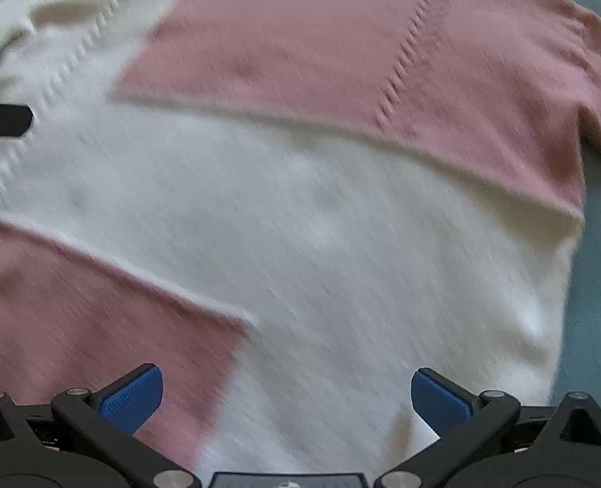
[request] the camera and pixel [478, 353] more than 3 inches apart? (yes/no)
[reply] Yes
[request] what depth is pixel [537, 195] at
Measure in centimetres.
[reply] 16.9 centimetres
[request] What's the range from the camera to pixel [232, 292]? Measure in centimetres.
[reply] 17.0 centimetres
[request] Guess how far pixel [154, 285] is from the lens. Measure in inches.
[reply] 6.8 inches
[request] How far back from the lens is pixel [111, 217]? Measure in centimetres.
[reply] 18.6 centimetres
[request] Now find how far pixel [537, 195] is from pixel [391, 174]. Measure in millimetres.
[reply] 78 millimetres
